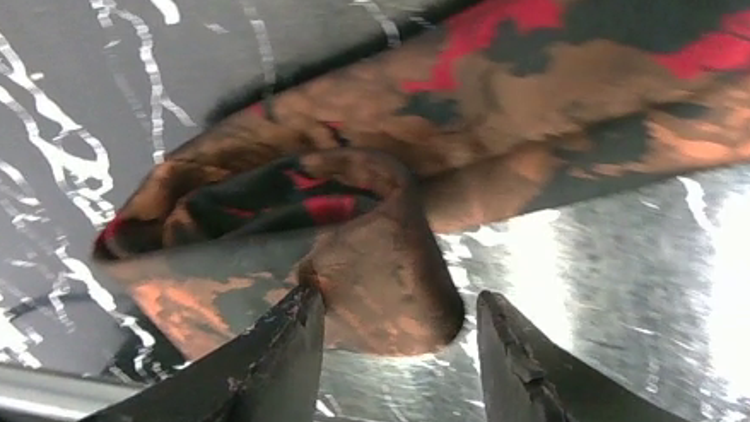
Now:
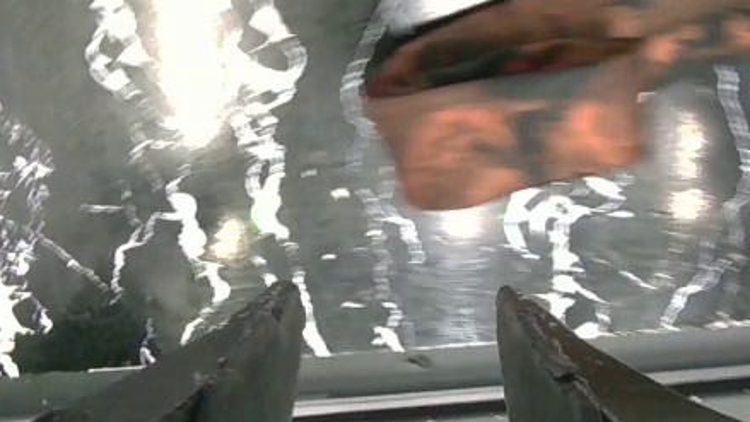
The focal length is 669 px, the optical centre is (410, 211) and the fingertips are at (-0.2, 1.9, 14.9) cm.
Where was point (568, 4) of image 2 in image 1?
[337, 108]
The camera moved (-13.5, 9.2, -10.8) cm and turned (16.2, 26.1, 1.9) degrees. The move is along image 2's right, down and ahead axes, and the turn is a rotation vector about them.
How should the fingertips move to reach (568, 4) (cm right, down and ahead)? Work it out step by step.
Same point in image 1: (337, 108)
Lens distortion: small
With the camera's turn undone = (337, 108) rotated by (-16.2, -26.1, -1.9) degrees = (-15, 309)
Shift in x = -15 - 568 = -583 px
Pixels from centre = -15 - 410 = -425 px
Depth = (focal length · move right - pixels from centre · move ahead) / shift = (669 · (-13.5) - (-425) · (-10.8)) / (-583) = (-9031.5 - 4590) / (-583) = -13621.5 / (-583) = 23.4 cm
Right of the camera = (x - centre x) · depth / focal length = (568 - 410) · 23.4 / 669 = 5.5 cm
Down from the camera = (y - centre y) · depth / focal length = (4 - 211) · 23.4 / 669 = -7.2 cm
Offset = (right, down, depth) - fingertips = (5.5, -7.2, 23.4) - (-0.2, 1.9, 14.9) = (5.7, -9.1, 8.5) cm
Between the fingers? no
